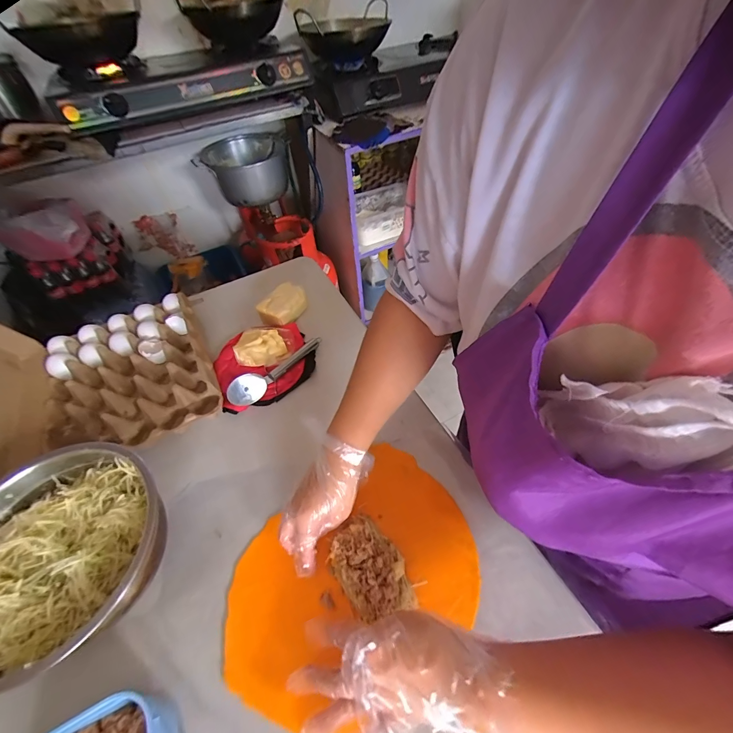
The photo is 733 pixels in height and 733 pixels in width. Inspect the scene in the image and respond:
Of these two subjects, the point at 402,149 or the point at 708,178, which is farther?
the point at 402,149

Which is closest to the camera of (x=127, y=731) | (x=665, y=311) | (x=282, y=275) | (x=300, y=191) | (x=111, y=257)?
(x=665, y=311)

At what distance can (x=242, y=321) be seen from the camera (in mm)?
766

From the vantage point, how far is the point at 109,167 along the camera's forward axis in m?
1.067

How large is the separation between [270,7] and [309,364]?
122.5cm

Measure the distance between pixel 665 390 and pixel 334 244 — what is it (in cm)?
132.0

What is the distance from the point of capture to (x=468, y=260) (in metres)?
0.248

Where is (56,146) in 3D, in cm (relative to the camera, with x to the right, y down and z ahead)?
(-72.7, -51.6, 77.0)

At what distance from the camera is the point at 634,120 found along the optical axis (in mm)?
143

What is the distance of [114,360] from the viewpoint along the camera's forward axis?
559 mm

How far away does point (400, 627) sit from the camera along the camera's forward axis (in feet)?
0.948

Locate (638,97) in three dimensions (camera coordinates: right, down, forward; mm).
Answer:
(116, -115, 140)

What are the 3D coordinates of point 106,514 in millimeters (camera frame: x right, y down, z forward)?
(-286, 163, 361)

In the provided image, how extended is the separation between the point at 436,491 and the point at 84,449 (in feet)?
1.417

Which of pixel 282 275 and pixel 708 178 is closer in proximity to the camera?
pixel 708 178

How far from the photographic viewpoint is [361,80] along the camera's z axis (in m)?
1.097

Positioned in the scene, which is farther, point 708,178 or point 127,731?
point 127,731

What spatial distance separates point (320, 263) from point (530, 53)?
1203 millimetres

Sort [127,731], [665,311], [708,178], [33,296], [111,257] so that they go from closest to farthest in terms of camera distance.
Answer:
[708,178]
[665,311]
[127,731]
[33,296]
[111,257]

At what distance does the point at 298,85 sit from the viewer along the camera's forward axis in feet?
3.329

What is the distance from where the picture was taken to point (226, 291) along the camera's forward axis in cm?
72.8

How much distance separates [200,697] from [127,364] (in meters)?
0.484

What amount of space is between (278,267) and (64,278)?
841mm
